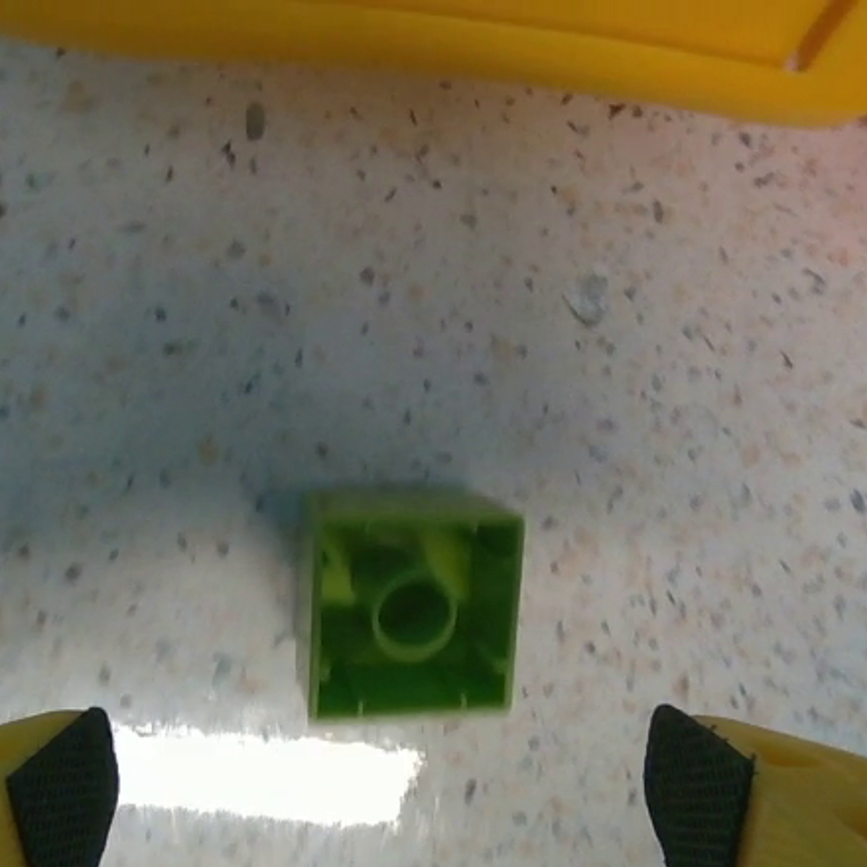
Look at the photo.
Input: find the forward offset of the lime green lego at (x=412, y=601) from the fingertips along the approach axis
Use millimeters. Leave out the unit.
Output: 29
